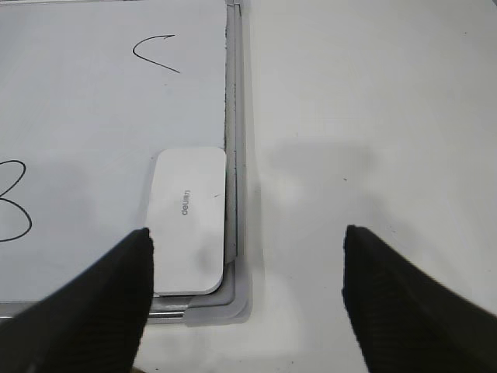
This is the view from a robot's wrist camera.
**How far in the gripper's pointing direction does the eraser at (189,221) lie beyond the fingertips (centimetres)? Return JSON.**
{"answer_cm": 15.3}

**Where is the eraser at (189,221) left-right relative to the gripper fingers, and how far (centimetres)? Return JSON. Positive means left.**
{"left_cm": 4.1}

